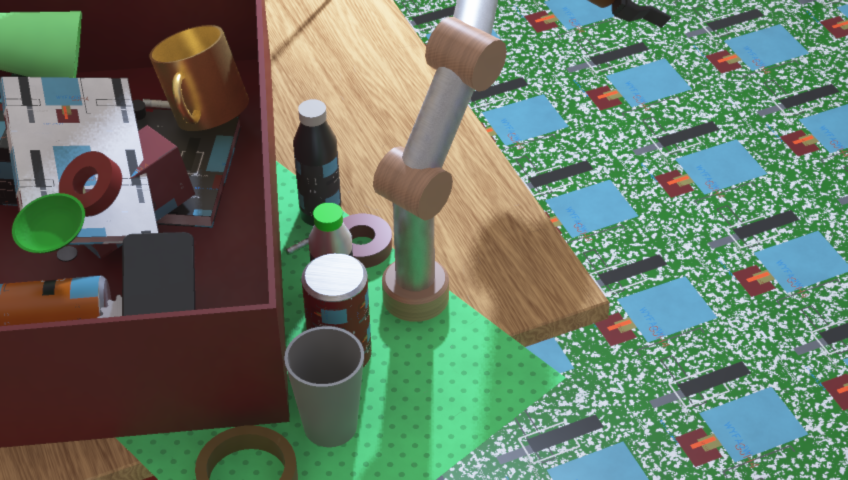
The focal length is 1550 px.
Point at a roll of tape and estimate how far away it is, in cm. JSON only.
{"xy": [102, 186], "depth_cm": 161.1}
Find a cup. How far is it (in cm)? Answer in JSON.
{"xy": [326, 365], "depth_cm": 155.0}
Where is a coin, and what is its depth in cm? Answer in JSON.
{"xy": [67, 254], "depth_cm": 174.3}
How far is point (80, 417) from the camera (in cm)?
153.7
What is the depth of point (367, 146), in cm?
187.4
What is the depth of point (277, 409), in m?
1.559
